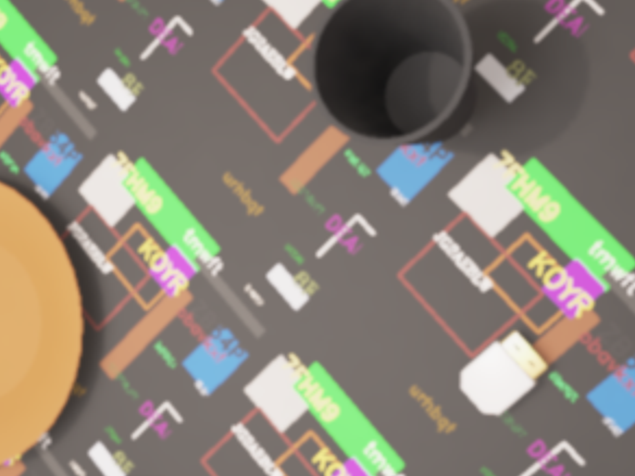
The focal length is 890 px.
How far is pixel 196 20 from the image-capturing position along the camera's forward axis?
521 millimetres

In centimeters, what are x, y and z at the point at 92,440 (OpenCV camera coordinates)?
(-13.8, 12.4, 54.0)

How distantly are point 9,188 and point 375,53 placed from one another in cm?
25.7

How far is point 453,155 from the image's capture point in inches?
18.59

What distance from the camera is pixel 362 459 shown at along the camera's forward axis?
48.5 centimetres

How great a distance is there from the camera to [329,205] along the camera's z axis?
49.4cm

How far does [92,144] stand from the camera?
54.2cm

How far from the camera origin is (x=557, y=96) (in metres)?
0.46

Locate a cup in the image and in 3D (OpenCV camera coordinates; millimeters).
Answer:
(394, 64), at (41, -92, 474)

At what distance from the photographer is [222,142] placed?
0.52 meters

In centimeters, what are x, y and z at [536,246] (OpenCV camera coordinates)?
(11.2, 0.5, 45.8)

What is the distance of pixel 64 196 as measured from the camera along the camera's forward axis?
1.799 ft

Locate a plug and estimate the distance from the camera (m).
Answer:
[503, 374], 0.450 m
